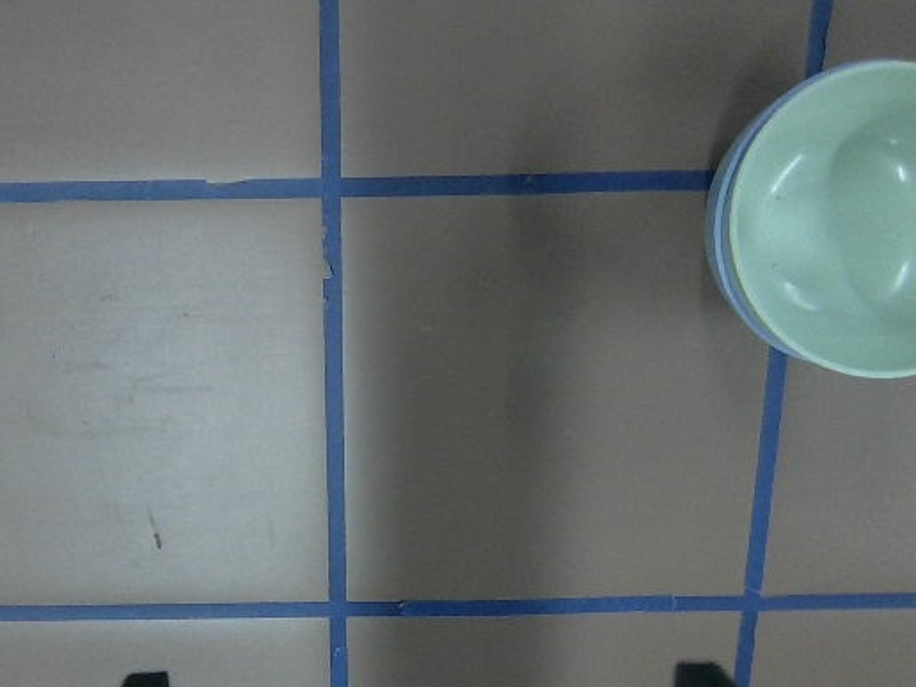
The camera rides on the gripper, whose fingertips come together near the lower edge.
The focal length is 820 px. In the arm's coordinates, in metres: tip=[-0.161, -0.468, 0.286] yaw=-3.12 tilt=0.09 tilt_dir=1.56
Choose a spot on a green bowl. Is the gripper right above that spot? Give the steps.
Green bowl: pixel (819, 219)
Spot straight below the gripper: (380, 384)
Gap right in the picture ≈ 0.221 m
Gap up in the picture ≈ 0.083 m
Picture right, in the arm's axes = (cos(yaw), sin(yaw)) = (cos(-3.12), sin(-3.12)) = (-1.000, -0.022)
Picture up, in the arm's axes = (-sin(yaw), cos(yaw)) = (0.022, -1.000)
Move = gap right * picture right + gap up * picture up = 0.221 * (-1.000, -0.022) + 0.083 * (0.022, -1.000) = (-0.219, -0.088) m
Goal = tip + move = (-0.161, -0.468) + (-0.219, -0.088) = (-0.380, -0.556) m
Distance to move = sqrt((-0.219)^2 + (-0.088)^2) = 0.236 m
Lined up (within 0.02 m)? 0.236 >= 0.02, so no
